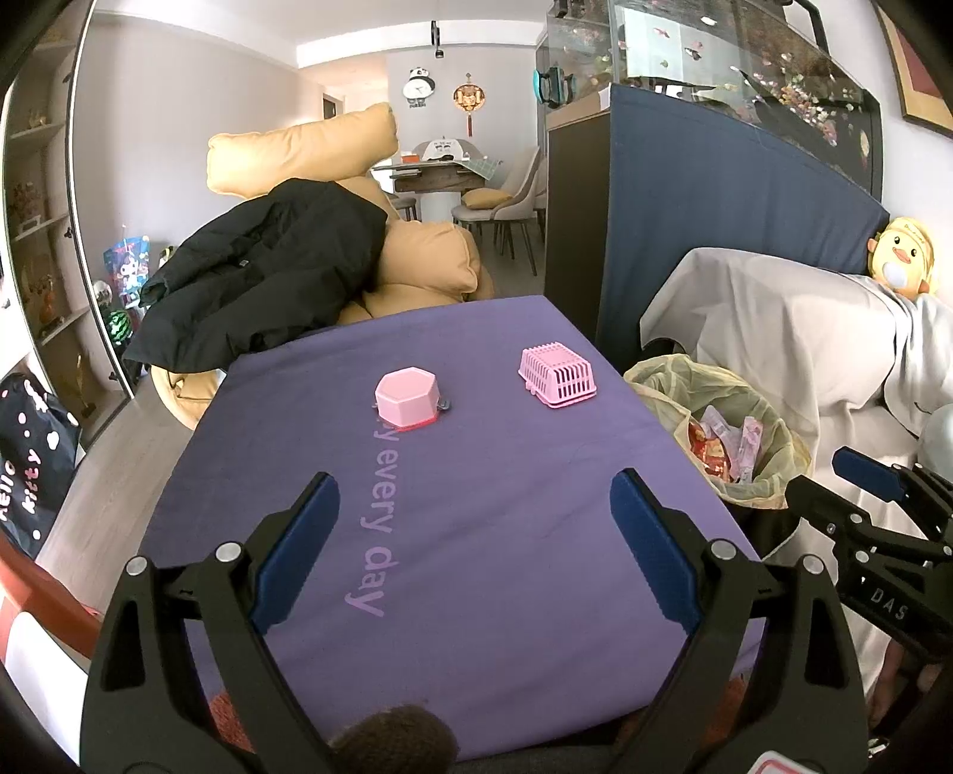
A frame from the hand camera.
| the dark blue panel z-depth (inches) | 19.4 |
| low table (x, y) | x=477, y=536 |
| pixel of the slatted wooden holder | Slatted wooden holder not visible. |
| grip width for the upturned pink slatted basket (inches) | 2.9 |
